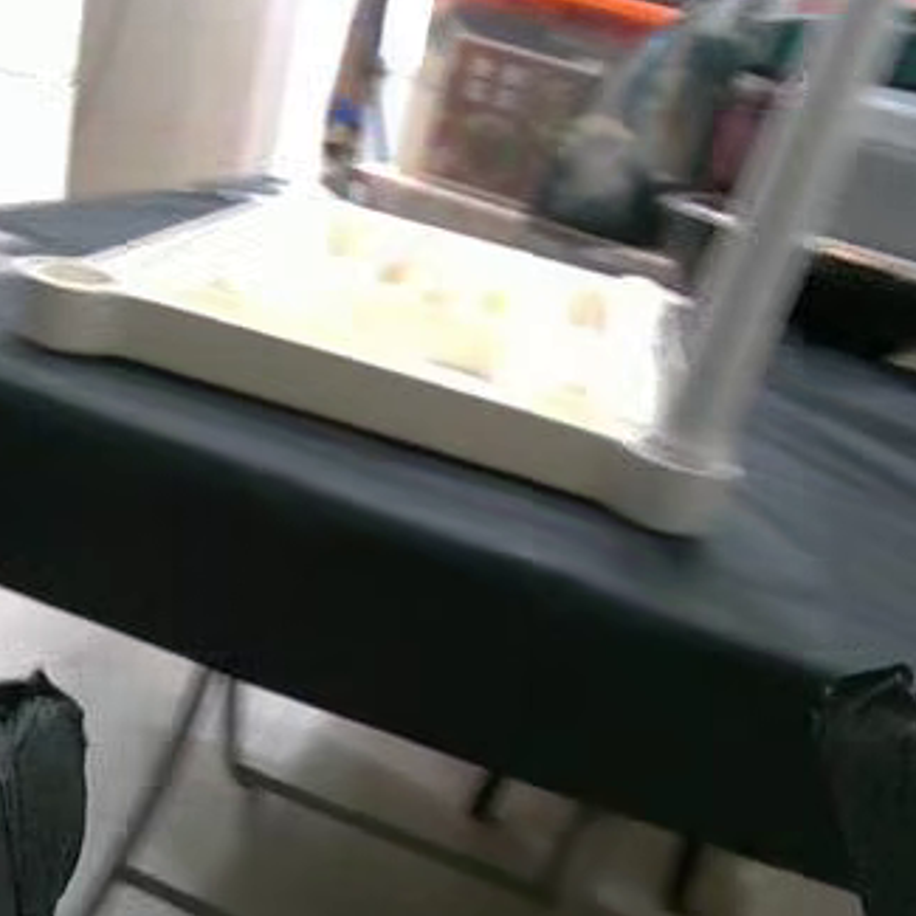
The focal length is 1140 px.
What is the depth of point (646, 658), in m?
0.469
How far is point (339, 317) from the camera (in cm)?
68.5
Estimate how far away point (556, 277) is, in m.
0.947
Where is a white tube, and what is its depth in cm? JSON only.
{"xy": [793, 176], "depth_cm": 48.1}
